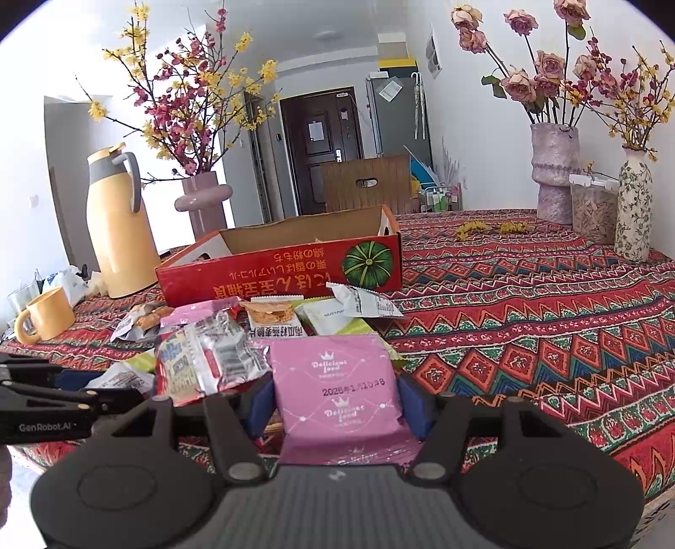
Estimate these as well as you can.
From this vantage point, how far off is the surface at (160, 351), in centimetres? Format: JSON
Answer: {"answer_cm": 22}
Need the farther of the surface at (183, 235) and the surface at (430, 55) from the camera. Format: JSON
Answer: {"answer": "surface at (183, 235)"}
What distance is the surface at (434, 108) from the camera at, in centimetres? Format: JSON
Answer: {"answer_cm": 229}
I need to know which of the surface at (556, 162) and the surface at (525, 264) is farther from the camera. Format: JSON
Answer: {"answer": "surface at (556, 162)"}
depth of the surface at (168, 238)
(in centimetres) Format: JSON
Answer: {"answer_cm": 279}
